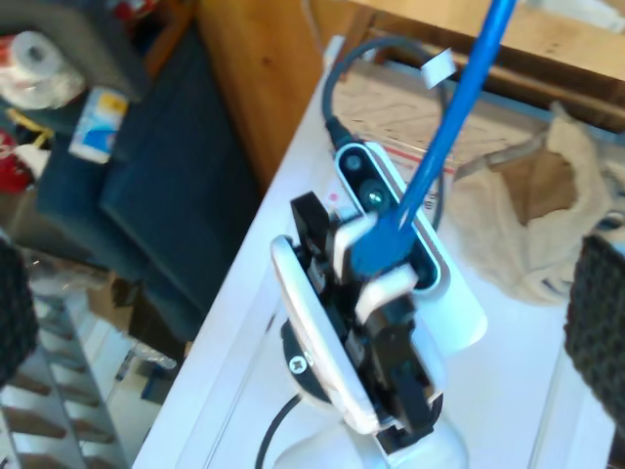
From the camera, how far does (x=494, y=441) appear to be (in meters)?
1.409

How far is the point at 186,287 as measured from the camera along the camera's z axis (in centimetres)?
260.6

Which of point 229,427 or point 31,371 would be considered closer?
point 229,427

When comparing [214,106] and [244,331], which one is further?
[214,106]

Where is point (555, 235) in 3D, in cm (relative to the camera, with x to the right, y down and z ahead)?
(57.9, 0.9, 147.3)

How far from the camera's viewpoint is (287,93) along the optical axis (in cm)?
232.8

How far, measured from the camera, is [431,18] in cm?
62.6

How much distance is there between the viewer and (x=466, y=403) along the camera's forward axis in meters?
1.458

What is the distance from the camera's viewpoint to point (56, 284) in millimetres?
3440

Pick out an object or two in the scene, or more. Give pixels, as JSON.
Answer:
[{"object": "blue cable", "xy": [449, 127]}]

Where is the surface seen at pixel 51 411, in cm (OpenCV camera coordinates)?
(-177.0, 118.4, 395.3)

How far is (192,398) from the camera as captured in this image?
1.489 meters

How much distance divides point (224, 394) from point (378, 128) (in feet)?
2.583

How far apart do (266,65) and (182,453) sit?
4.609 feet

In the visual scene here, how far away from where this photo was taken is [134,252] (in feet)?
7.559

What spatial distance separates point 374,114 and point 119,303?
2.835m

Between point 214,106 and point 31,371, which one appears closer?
point 214,106

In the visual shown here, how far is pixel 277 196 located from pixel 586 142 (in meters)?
0.784
